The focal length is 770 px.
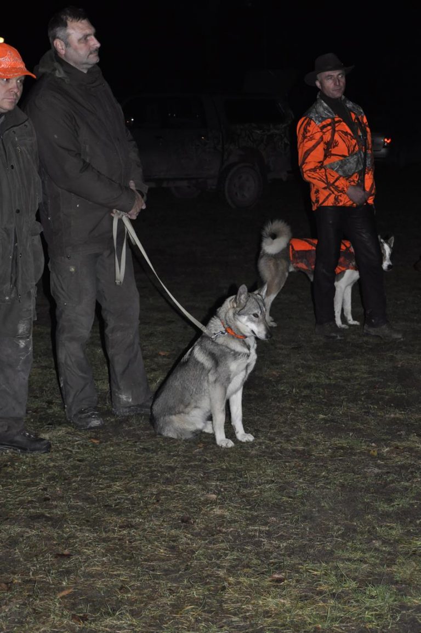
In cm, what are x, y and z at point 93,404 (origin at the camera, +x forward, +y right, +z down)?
(507, -77, 58)

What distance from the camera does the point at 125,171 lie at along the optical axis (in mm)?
4816

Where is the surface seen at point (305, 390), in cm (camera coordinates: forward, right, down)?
(571, 70, 54)

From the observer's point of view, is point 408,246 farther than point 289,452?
Yes

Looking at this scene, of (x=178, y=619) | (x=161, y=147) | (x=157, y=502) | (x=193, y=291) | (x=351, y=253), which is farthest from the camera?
(x=161, y=147)

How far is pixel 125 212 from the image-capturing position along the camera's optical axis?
4.74 metres

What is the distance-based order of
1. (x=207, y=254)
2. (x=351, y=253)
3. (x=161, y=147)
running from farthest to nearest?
1. (x=161, y=147)
2. (x=207, y=254)
3. (x=351, y=253)

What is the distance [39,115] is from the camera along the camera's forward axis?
440 centimetres

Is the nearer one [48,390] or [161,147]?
[48,390]

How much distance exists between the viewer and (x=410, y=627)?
294 centimetres

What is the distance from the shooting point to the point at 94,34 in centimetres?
453

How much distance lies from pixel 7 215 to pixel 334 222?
3261 mm

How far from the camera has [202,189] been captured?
50.1 ft

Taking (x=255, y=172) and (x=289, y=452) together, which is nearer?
(x=289, y=452)

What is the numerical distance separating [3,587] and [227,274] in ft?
22.7

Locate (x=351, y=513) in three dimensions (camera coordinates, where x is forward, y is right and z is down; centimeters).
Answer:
(384, 70, 98)

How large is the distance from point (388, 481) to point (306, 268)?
3413mm

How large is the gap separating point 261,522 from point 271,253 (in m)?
3.96

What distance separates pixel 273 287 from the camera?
7.43m

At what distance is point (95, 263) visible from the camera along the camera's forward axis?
4785 mm

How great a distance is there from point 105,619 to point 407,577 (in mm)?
1263

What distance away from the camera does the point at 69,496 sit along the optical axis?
4047 mm

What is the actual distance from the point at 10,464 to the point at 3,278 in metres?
1.07
